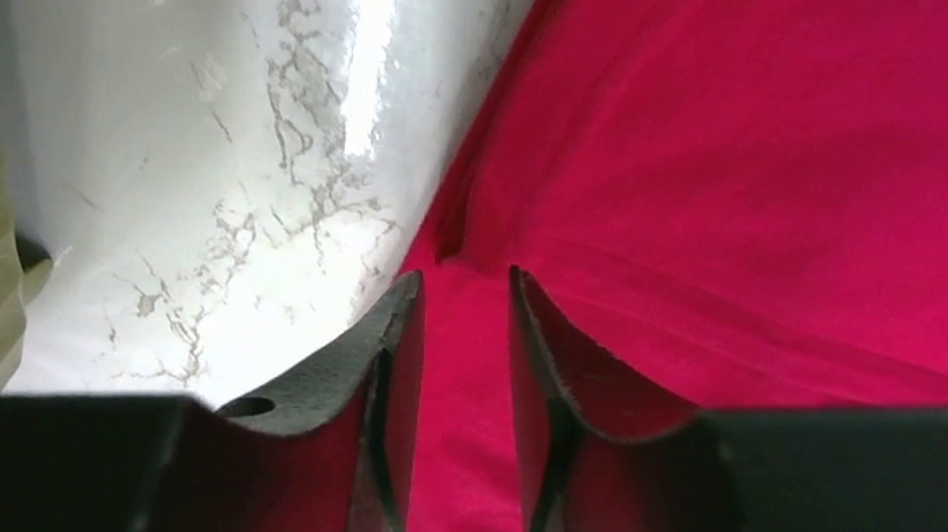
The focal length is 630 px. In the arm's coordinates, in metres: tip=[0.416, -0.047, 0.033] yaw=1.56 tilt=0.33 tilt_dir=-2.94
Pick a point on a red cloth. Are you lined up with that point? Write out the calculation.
Red cloth: at (721, 147)
Going straight down, the gripper lands at: (467, 248)
Error right in the picture ≈ 0.058 m
Error up in the picture ≈ 0.031 m
Picture right, in the arm's axes = (cos(yaw), sin(yaw)) = (cos(1.56), sin(1.56)) = (0.011, 1.000)
Picture up, in the arm's axes = (-sin(yaw), cos(yaw)) = (-1.000, 0.011)
Move = error right × picture right + error up × picture up = 0.058 × (0.011, 1.000) + 0.031 × (-1.000, 0.011) = (-0.030, 0.058) m
Target = tip + move = (0.416, -0.047) + (-0.030, 0.058) = (0.386, 0.011) m
Distance to move = √((-0.030)² + 0.058²) = 0.065 m
Lined up (within 0.02 m)? 0.065 ≥ 0.02, so no
